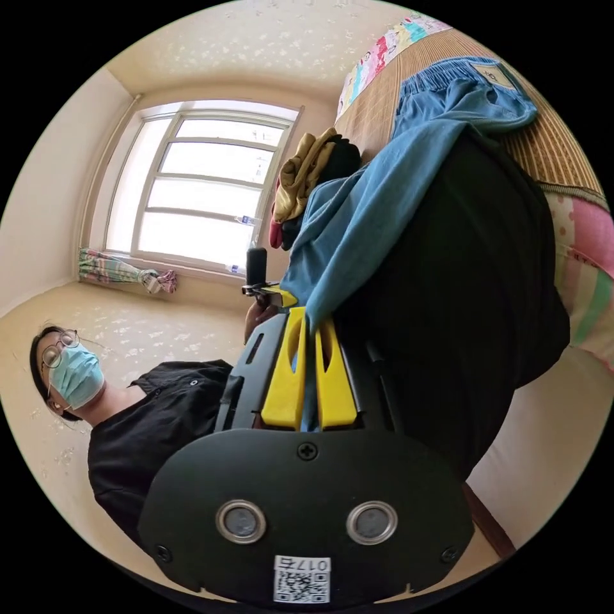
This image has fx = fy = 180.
Estimate how far from the lens the surface at column 307, row 185 is.
A: 0.18 m B: 0.11 m C: 0.28 m D: 0.44 m
Answer: D
Find the real distance, not the image one, between the surface at column 233, row 162 and the surface at column 176, row 175.
A: 0.64 m B: 1.19 m C: 2.22 m D: 0.34 m
Answer: A
Any idea how far the surface at column 215, row 274 is from the surface at column 220, row 216?
A: 0.42 m B: 0.60 m
Answer: B
Give me the range from the camera to the surface at column 176, row 175.
A: 0.62 m B: 5.24 m C: 1.26 m D: 2.57 m
Answer: C
Tell me how far into the scene the surface at column 215, row 274 sits, measured from the camera.
A: 2.47 m B: 1.54 m
Answer: B
how far away is the surface at column 220, row 216 from the camera in this shot
A: 0.79 m B: 1.52 m
Answer: B
How far is the surface at column 167, row 183 from where the picture was taken?
A: 12.00 m B: 5.68 m C: 1.27 m D: 2.69 m
Answer: C
